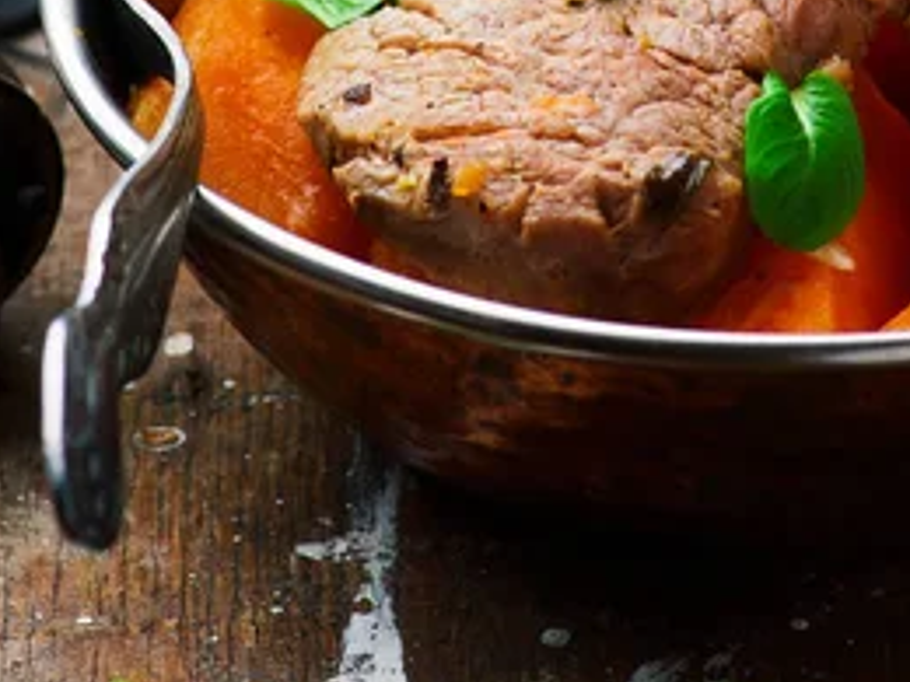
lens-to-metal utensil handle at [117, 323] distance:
21.0 inches
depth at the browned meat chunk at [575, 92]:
23.3 inches
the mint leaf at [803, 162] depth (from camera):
22.7 inches
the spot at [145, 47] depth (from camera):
23.9 inches
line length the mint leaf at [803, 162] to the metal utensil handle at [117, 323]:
3.5 inches
